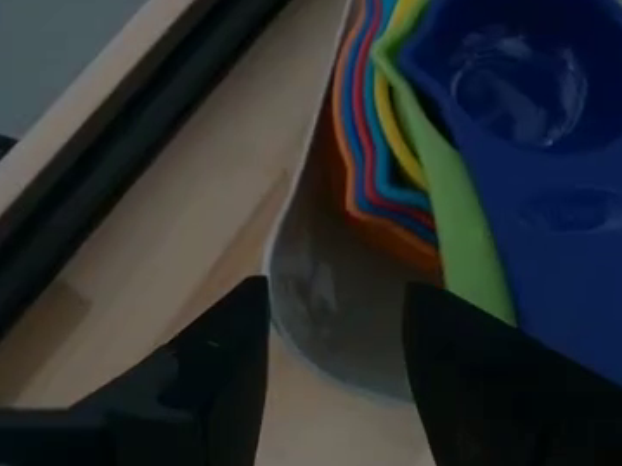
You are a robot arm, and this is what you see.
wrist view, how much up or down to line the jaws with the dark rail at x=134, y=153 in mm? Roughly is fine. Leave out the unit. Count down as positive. -8
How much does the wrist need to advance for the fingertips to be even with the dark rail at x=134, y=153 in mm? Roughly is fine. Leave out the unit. 91
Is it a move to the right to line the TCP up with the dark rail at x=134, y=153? nope
